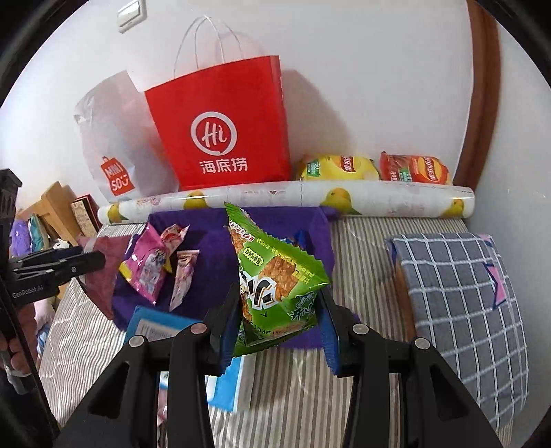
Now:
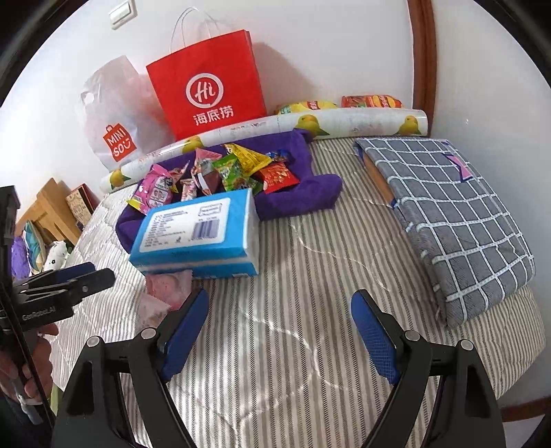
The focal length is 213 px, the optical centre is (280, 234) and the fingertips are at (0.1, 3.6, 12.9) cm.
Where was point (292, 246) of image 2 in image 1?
[289, 385]
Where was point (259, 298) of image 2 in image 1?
[247, 432]
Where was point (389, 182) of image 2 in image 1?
[418, 328]
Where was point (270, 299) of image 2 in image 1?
[257, 436]
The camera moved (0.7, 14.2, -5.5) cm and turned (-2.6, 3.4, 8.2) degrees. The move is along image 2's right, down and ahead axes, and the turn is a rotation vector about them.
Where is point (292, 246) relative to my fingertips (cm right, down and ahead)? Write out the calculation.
Same point in image 1: (289, 385)
Lens distortion: too large to triangulate
Depth ~ 25.5 cm
Right of the camera = (x - centre x) * depth / focal length = (292 - 280) * 25.5 / 213 = 1.4 cm
Down from the camera = (y - centre y) * depth / focal length = (246 - 234) * 25.5 / 213 = 1.4 cm
From the fingertips = (right, down, depth) - fingertips = (1.4, 1.4, 25.5) - (0.1, 3.6, 12.9) = (1.3, -2.2, 12.6) cm
Is that point where the fingertips would close? no
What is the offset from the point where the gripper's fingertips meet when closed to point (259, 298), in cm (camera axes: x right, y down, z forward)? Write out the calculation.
Same point in image 1: (247, 432)
Lens distortion: too large to triangulate
Depth ~ 21.6 cm
Right of the camera ~ -2.2 cm
Down from the camera ~ 6.7 cm
From the fingertips = (right, down, depth) - fingertips = (-2.2, 6.7, 21.6) - (0.1, 3.6, 12.9) = (-2.3, 3.1, 8.7) cm
Is that point where the fingertips would close? no
